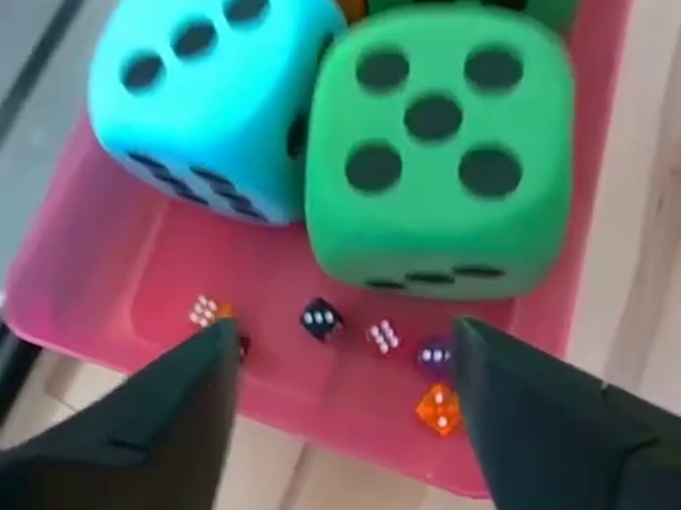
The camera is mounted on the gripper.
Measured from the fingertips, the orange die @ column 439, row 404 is 11.3 cm away.
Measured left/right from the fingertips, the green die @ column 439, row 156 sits 3.0 cm right.
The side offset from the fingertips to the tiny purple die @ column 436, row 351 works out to 4.3 cm right.
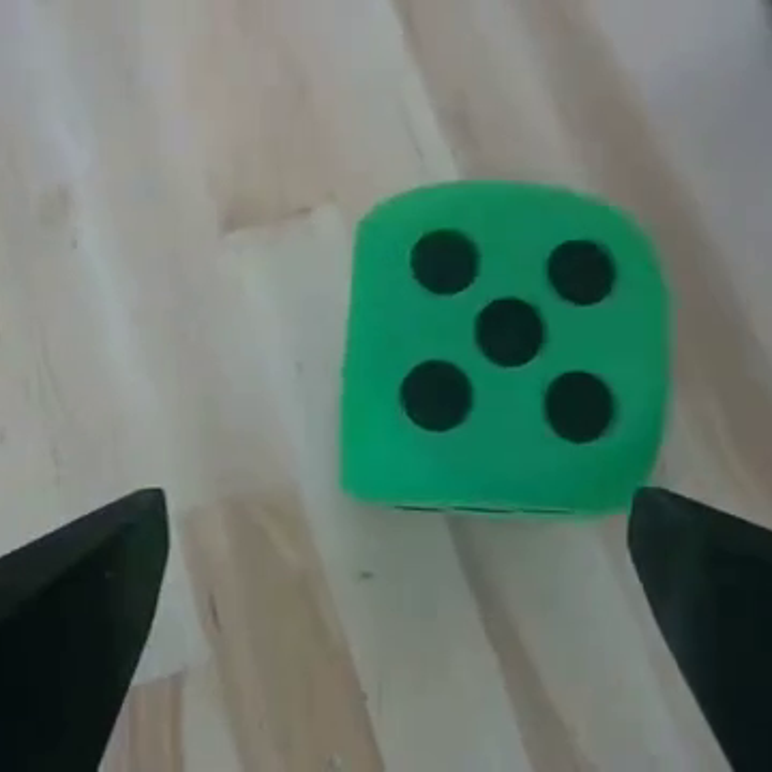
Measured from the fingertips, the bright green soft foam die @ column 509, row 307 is 7.1 cm away.
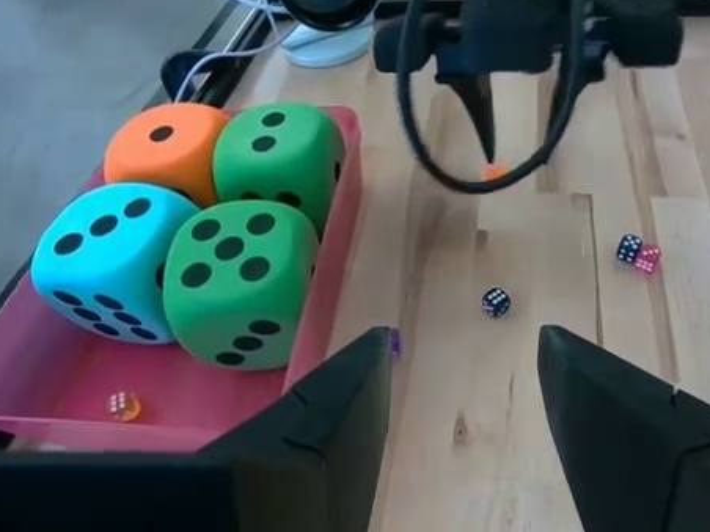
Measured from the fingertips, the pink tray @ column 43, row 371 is 34.1 cm away.
